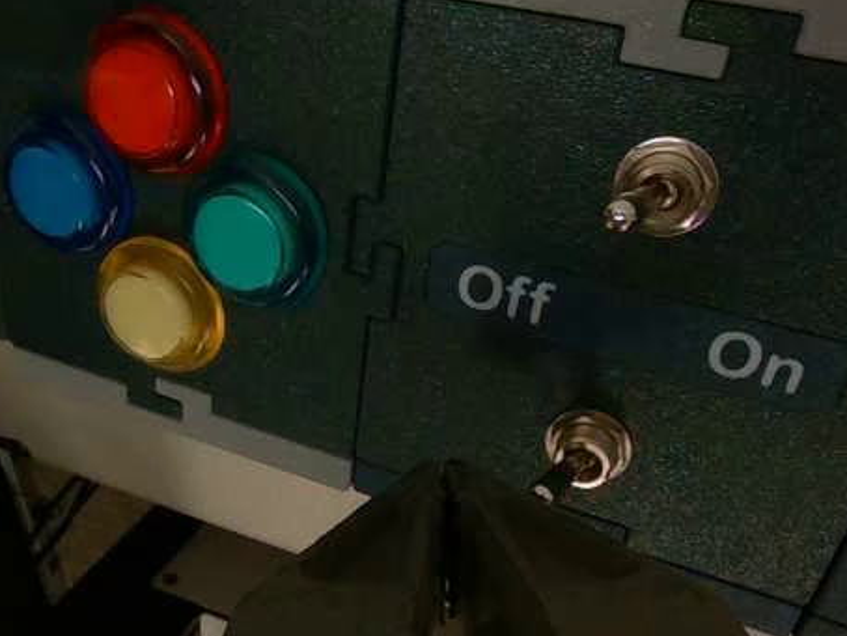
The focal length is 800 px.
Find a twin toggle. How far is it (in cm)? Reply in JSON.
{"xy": [661, 189], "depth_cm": 13.3}
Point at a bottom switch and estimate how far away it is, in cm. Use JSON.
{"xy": [586, 446], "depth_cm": 15.8}
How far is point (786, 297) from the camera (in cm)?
13.8
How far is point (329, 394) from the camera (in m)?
0.184
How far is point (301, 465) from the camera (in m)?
0.197
